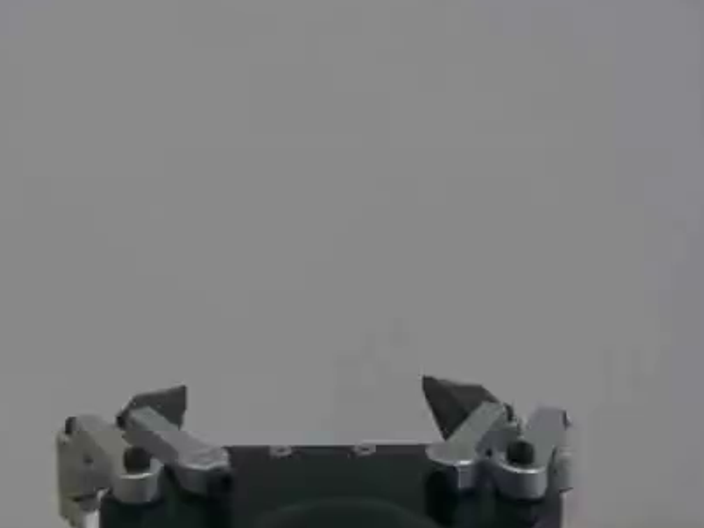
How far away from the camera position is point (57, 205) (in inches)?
24.19

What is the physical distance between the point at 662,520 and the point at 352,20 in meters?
0.525

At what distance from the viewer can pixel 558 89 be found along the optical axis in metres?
0.551

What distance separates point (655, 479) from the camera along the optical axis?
0.496 metres

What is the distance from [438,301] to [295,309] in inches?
5.24

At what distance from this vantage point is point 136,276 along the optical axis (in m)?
0.583

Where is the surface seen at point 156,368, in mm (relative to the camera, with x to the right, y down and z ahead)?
(-200, 106, 566)

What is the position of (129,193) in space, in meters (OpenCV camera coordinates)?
(-0.241, -0.076, 0.597)

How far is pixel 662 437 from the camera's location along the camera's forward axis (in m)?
0.500

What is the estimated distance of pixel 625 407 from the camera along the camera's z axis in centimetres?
50.6

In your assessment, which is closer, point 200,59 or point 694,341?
point 694,341

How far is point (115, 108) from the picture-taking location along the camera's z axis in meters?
0.616

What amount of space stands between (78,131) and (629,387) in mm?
607

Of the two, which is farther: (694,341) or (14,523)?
(14,523)

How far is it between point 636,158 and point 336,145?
0.879 feet

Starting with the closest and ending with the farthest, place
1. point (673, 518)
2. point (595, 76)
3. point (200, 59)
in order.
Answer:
point (673, 518), point (595, 76), point (200, 59)

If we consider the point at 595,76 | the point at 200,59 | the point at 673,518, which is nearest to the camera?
the point at 673,518

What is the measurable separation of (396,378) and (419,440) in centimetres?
5.6

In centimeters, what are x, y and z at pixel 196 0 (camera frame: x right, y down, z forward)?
(-17.5, -29.5, 62.3)

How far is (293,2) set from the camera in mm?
603

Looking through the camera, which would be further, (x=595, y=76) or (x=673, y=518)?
(x=595, y=76)

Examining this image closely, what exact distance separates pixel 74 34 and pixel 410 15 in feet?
1.283

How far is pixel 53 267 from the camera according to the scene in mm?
605
